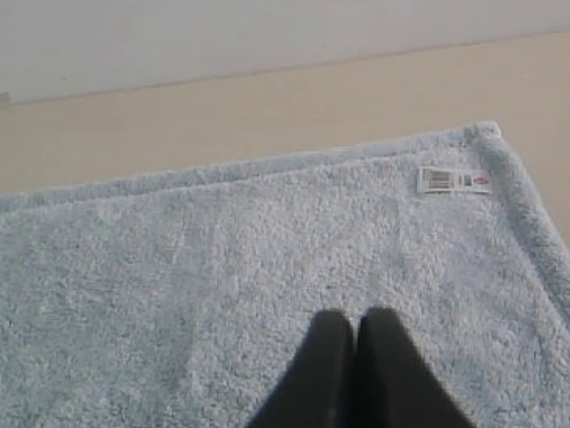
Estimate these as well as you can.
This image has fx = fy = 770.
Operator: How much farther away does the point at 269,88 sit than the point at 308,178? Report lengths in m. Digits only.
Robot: 0.128
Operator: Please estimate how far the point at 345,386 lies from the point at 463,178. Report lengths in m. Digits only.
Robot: 0.410
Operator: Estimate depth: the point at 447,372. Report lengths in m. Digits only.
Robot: 0.357
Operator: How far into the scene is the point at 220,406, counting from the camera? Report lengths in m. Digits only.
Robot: 0.362
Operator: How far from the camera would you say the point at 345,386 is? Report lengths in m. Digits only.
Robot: 0.094
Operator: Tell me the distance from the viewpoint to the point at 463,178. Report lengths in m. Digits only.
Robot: 0.487
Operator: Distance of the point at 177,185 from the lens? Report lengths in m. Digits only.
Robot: 0.527
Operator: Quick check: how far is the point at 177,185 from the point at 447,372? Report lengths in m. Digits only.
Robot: 0.244
